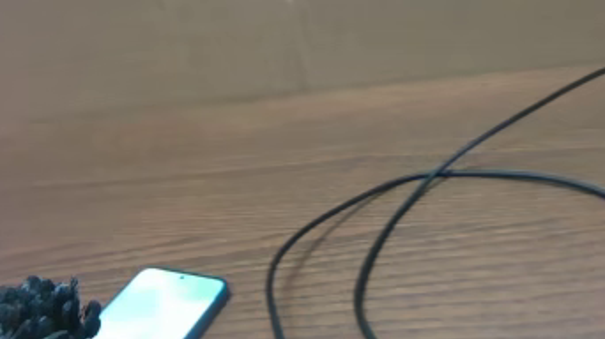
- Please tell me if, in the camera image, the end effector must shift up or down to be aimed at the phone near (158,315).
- Down
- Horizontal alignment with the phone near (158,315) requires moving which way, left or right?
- Left
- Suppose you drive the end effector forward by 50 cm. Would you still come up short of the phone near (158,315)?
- No
